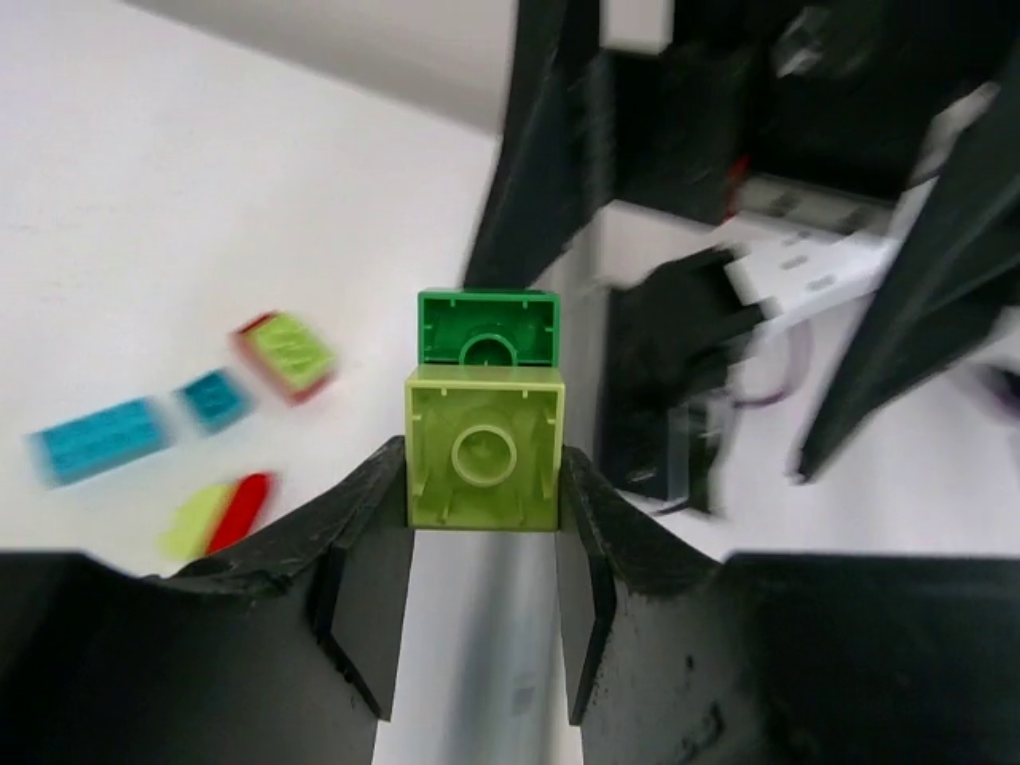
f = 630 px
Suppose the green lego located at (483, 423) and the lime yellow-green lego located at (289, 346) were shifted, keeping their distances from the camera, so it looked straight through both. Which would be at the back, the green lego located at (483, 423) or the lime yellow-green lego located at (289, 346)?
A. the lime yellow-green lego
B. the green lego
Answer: A
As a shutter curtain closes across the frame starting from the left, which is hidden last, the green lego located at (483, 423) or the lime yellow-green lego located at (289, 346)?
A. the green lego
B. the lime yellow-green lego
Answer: A
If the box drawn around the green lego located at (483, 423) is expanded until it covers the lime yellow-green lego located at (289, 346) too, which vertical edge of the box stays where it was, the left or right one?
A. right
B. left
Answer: A
